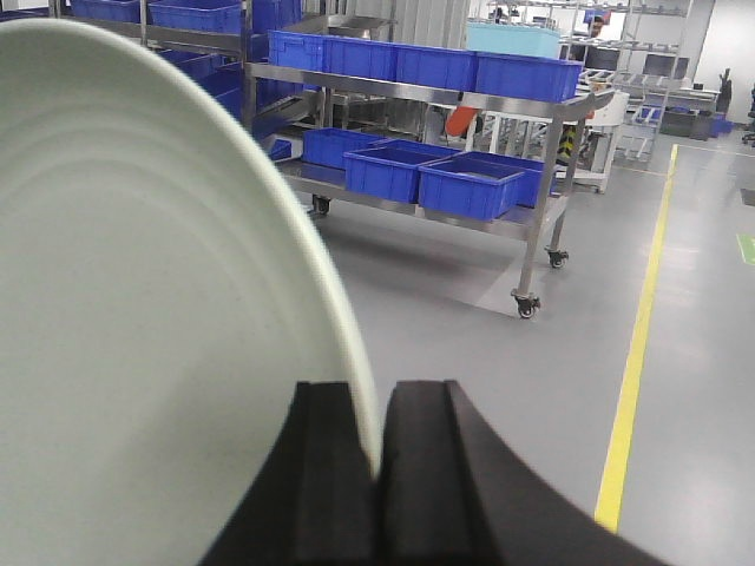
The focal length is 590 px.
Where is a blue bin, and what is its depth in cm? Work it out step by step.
Position in the image: (439, 67)
Edge pixels: (433, 87), (437, 48)
Size in pixels = sqrt((437 - 433)**2 + (87 - 48)**2) = 39 px
True size ~ 13.9 cm
Depth = focal length * true size / size in pixels = 590 * 13.9 / 39 = 210.3 cm
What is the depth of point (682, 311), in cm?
267.0
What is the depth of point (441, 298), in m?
2.51
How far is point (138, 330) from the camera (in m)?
0.16
